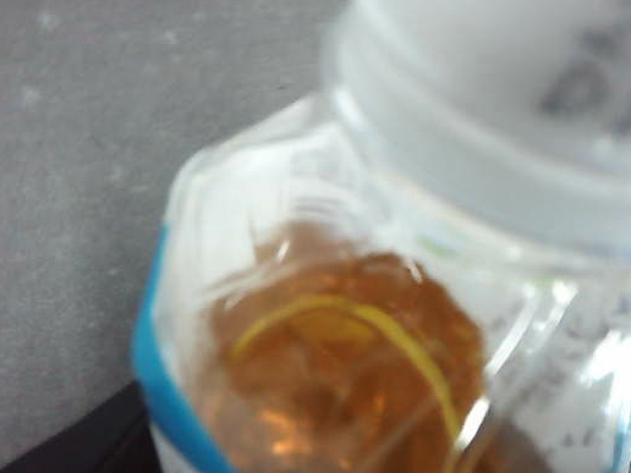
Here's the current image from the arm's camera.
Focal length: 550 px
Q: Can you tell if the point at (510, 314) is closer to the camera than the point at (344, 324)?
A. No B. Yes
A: A. No
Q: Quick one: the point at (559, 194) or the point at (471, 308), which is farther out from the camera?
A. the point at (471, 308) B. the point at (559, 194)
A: B. the point at (559, 194)
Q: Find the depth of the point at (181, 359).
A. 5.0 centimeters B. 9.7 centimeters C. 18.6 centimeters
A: B. 9.7 centimeters
